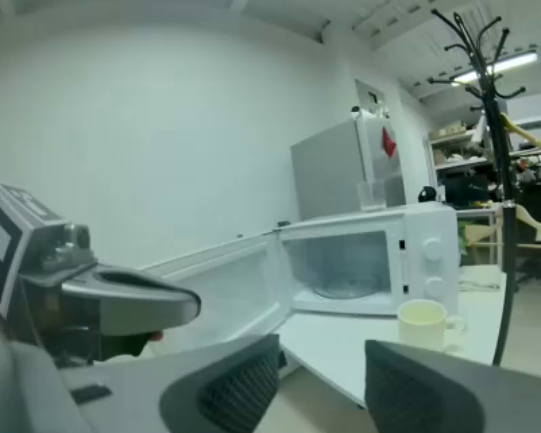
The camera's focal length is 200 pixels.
Camera distance of the point at (344, 100)? Tell me briefly. 1.59 m or so.
Camera distance of the point at (424, 174)? Tell me briefly. 2.38 m or so.
Camera distance of the point at (412, 112)? Tell me briefly. 2.44 m or so.
Camera distance of the point at (306, 293)? Tell me briefly. 0.57 m or so.
